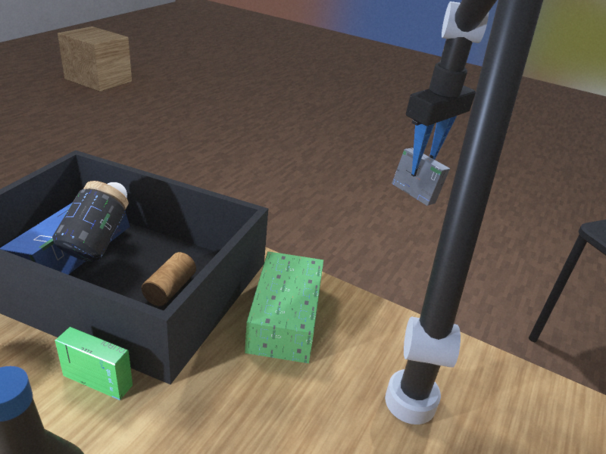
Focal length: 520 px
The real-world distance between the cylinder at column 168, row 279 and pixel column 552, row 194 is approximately 240.4 cm.
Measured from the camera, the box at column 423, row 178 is 95.4 cm away.
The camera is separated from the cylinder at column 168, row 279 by 80.7 cm.
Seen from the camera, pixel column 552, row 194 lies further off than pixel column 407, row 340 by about 202.1 cm.
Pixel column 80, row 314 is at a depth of 69.6 cm.
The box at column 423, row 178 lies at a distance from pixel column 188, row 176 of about 166.8 cm.
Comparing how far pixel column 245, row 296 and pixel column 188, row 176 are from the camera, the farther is pixel column 188, row 176.
